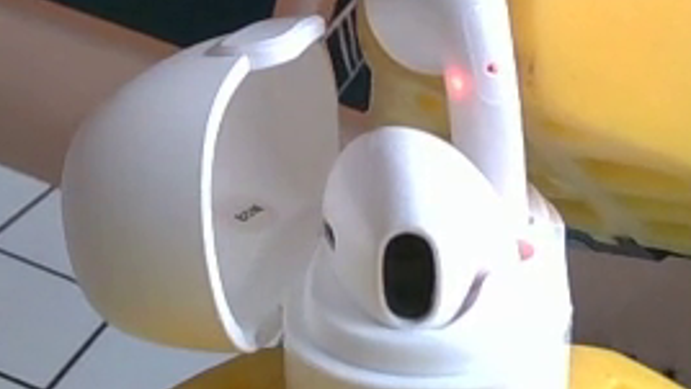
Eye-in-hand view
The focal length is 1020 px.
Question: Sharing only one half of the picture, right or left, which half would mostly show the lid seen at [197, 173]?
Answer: left

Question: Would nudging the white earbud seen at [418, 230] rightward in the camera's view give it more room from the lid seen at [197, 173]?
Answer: yes

